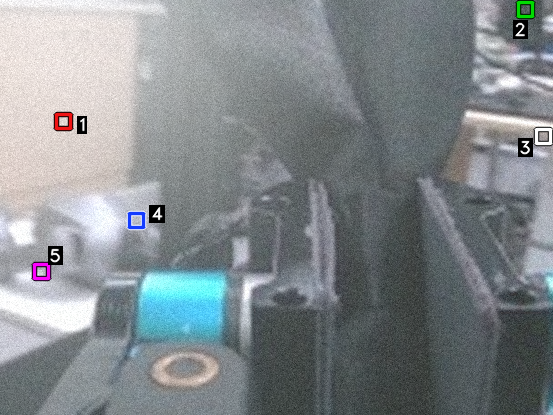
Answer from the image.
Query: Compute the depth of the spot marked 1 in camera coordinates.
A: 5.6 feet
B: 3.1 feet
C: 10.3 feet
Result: C
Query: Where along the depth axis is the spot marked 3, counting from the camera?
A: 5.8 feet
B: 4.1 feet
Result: A
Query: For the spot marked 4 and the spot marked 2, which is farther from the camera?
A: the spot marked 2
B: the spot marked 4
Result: A
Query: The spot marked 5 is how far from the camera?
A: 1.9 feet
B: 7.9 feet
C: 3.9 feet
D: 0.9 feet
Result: B
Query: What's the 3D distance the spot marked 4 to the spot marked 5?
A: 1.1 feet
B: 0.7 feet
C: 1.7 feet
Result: A
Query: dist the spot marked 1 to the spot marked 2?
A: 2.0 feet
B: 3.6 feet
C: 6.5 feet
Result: C
